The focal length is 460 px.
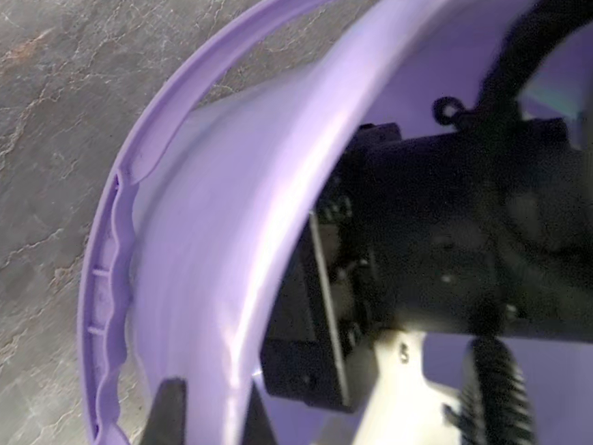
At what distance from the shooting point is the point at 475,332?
12.8 cm

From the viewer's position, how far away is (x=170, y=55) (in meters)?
0.29

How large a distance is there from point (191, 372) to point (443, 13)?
0.231 ft

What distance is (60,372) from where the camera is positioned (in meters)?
0.24

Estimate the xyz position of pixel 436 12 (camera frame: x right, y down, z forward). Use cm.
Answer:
(2.3, -3.4, 8.1)

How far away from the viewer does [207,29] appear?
11.93 inches

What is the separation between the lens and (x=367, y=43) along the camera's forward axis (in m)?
0.08

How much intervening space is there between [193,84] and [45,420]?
0.658 ft

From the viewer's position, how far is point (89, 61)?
26.6 cm

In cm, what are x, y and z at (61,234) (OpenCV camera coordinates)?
(-13.7, 0.8, 25.1)

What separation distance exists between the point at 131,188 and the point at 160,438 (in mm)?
81

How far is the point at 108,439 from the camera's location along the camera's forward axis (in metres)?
0.17

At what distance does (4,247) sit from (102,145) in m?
0.08

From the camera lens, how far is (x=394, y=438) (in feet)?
0.49

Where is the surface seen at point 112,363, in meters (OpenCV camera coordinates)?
(-0.064, 0.045, 0.157)

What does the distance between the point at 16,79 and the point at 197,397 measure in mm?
254

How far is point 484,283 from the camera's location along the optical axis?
11.7 cm
